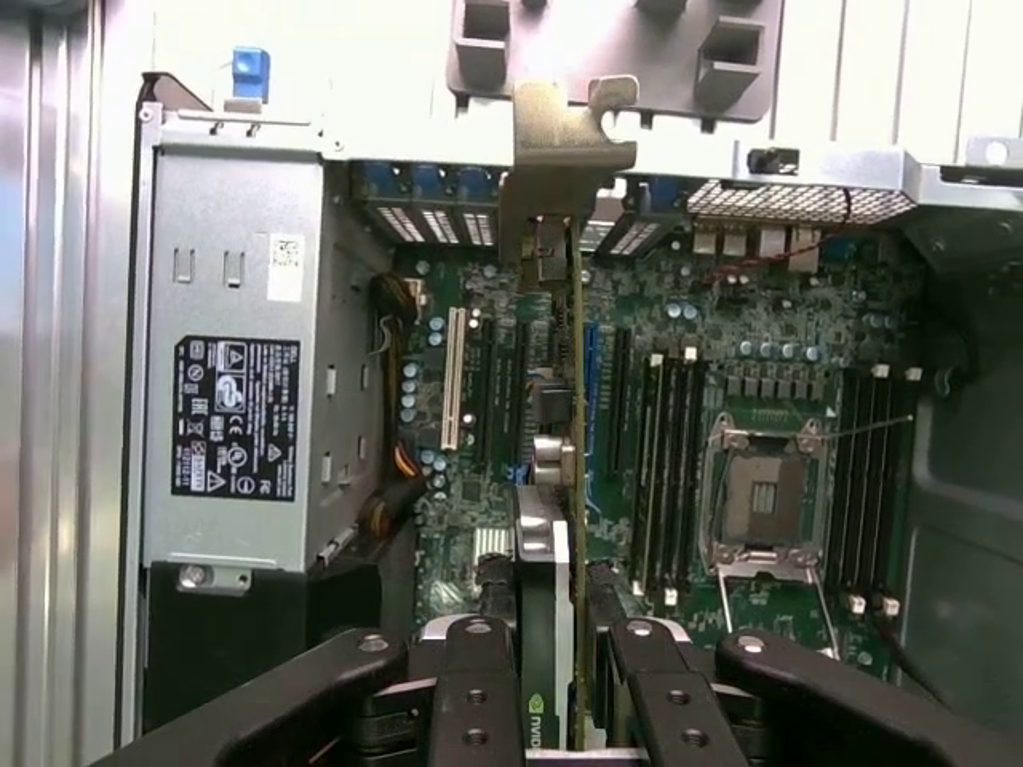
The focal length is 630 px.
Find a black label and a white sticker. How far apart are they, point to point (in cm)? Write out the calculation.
Black label: pixel (235, 384), depth ≈ 24.8 cm
White sticker: pixel (285, 246), depth ≈ 24.7 cm
Offset in the image plane ≈ 5.8 cm
Depth offset = 24.8 - 24.7 = 0.1 cm
Distance = sqrt(offset in the image plane^2 + depth offset^2) = sqrt(5.8^2 + 0.1^2) = 5.8 cm
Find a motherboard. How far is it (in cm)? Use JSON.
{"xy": [752, 387], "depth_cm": 38.7}
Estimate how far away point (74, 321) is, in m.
0.412
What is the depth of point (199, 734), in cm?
7.7
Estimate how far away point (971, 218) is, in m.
0.288
